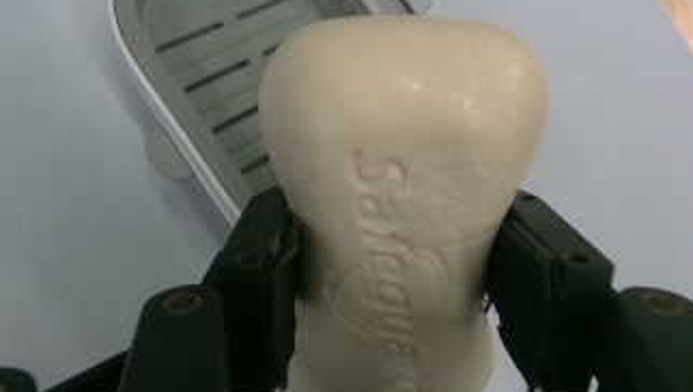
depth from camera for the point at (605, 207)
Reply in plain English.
The depth of the point at (605, 207) is 0.225 m.
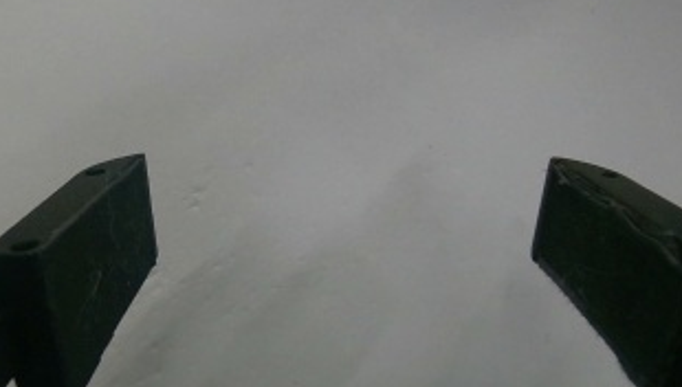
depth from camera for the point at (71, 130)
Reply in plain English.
The depth of the point at (71, 130) is 0.139 m.
